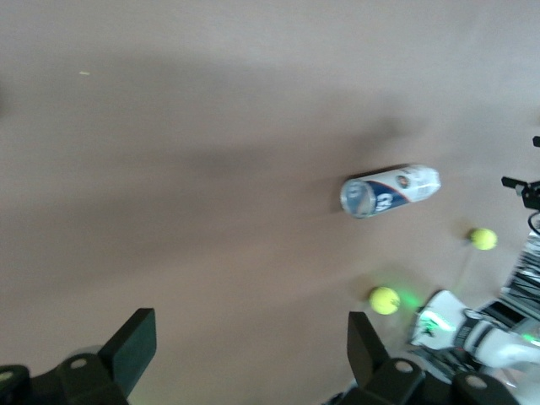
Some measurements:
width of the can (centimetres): 8.2
